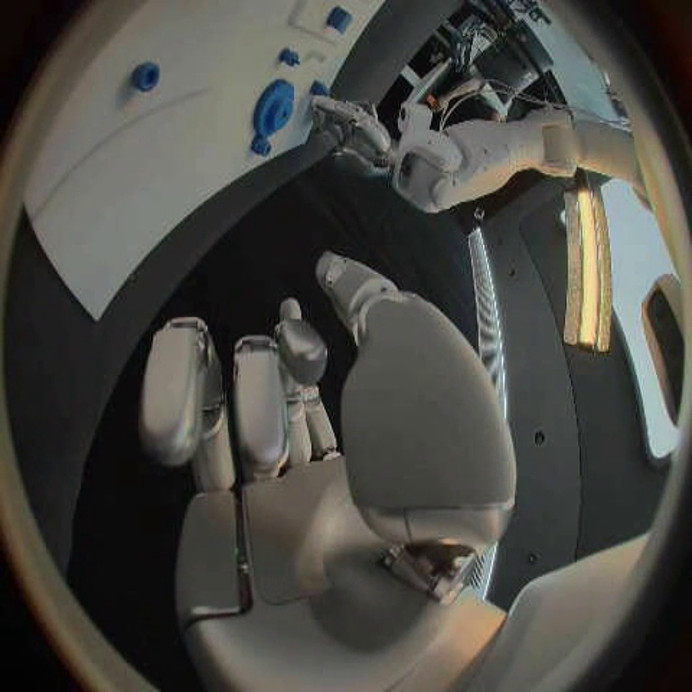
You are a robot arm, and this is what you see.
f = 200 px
[request] I wonder if the spot at pixel (202, 248) is further away from the camera than the spot at pixel (214, 154). Answer yes or no.
[reply] yes
[request] Using depth, how far is the spot at pixel (221, 188) from the spot at pixel (502, 228)?
[reply] Going straight from the spot at pixel (221, 188) to the spot at pixel (502, 228) covers 307.3 cm.
[request] What's the distance from my viewpoint to the spot at pixel (502, 228)?
[reply] The camera is separated from the spot at pixel (502, 228) by 188.0 cm.
[request] Depth reading at the spot at pixel (201, 214)?
[reply] The depth at the spot at pixel (201, 214) is 18.5 cm.
[request] Which is at a greater distance from the camera, the spot at pixel (485, 208) or the spot at pixel (221, 188)?
[reply] From the camera's viewpoint, the farther of the spot at pixel (485, 208) and the spot at pixel (221, 188) is the spot at pixel (485, 208).
